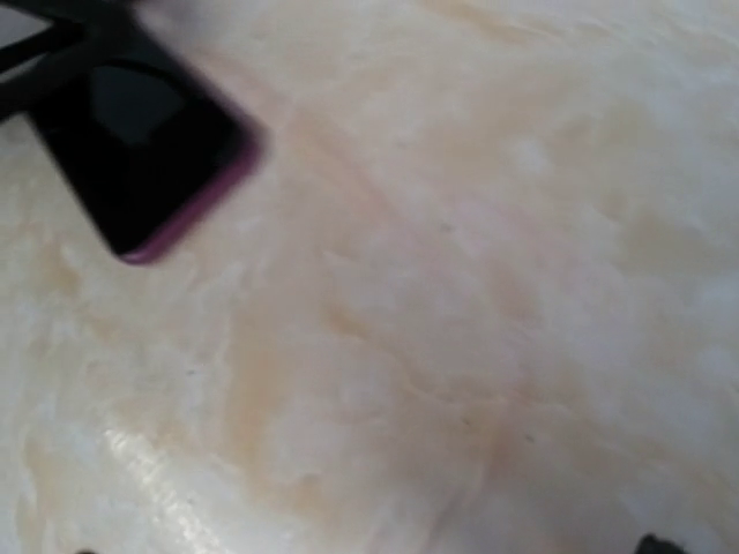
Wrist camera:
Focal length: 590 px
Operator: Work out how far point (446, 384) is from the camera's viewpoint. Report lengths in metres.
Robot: 0.18 m
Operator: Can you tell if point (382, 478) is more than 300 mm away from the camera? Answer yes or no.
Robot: No
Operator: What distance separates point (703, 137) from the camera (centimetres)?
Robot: 18 cm
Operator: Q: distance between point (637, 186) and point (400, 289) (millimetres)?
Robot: 86 mm
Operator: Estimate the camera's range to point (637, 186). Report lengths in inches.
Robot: 7 in
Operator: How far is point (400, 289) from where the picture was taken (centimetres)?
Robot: 19 cm
